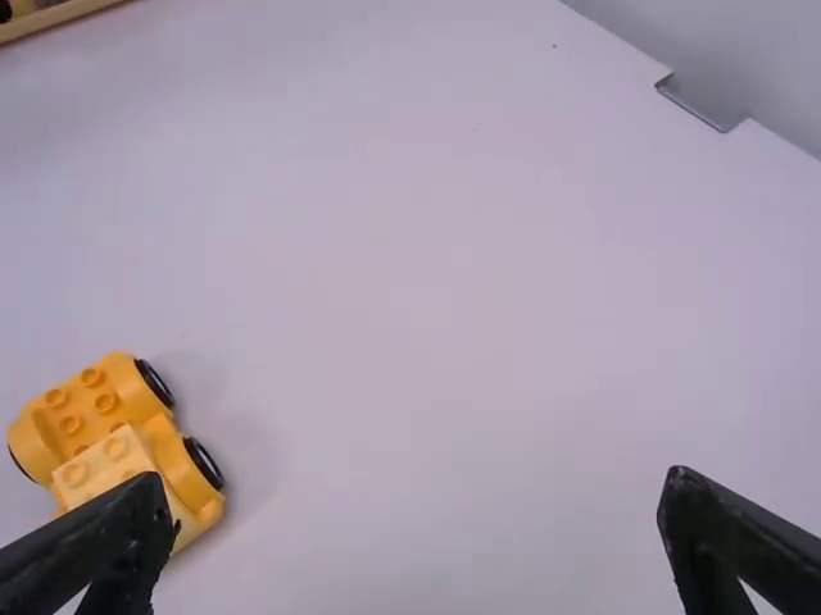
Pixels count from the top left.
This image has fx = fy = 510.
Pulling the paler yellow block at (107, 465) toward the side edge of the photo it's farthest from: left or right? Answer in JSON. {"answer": "right"}
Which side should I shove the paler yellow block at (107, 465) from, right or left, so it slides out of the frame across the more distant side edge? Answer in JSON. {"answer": "left"}
